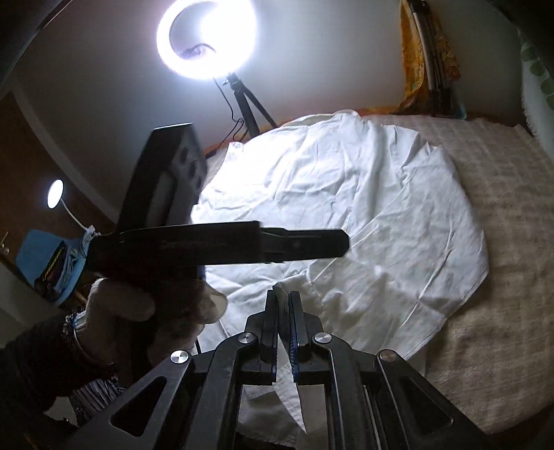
> Find the depth of pixel (316, 117). (Unit: cm)
42.1 cm.
> What's the distance from my viewpoint to pixel (183, 311)? (Unit: cm)
11.3 cm.
> I need to know which of pixel (308, 117) and pixel (312, 382) is farther from the camera.
Pixel (308, 117).
> Would you say pixel (320, 213) lies more than 40 cm from where the camera is? Yes or no?
No.
> What distance is pixel (140, 303) from the camera at? (Unit: cm)
9.1 cm.
> What's the distance from my viewpoint to pixel (412, 302)? (Unit: cm)
14.0 cm.
